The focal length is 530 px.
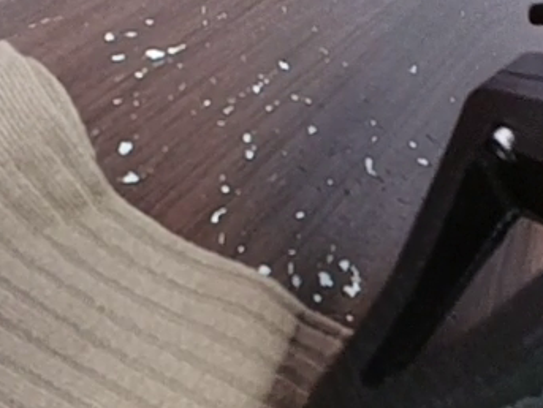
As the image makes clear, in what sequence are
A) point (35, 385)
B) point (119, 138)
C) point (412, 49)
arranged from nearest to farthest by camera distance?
point (35, 385), point (119, 138), point (412, 49)

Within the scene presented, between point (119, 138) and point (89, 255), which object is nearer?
point (89, 255)

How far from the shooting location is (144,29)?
0.17 metres

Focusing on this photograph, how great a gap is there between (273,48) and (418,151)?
62mm

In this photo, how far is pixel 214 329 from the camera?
111mm

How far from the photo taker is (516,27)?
297mm

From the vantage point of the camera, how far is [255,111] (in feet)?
0.53

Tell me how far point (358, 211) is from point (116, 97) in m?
0.08

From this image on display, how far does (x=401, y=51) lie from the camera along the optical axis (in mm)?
216

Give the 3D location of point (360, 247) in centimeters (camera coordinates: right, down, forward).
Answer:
(2.5, 1.2, 14.6)

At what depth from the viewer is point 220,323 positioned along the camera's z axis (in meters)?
0.11

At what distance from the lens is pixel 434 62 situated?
0.22 m

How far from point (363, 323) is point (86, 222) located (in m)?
0.06

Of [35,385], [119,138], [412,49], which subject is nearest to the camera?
[35,385]

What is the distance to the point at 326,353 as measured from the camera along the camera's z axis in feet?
0.38

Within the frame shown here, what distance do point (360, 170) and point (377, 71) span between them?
0.06m

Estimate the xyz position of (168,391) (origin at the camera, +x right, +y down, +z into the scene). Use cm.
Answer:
(-2.1, 3.7, 10.0)

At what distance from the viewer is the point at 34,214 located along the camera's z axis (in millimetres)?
106

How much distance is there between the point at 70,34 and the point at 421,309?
129 mm

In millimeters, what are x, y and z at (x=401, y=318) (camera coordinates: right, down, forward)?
(23, 20, 91)

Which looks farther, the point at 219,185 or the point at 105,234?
the point at 219,185

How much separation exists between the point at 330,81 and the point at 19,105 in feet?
0.36

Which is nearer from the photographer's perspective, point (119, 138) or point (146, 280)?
point (146, 280)
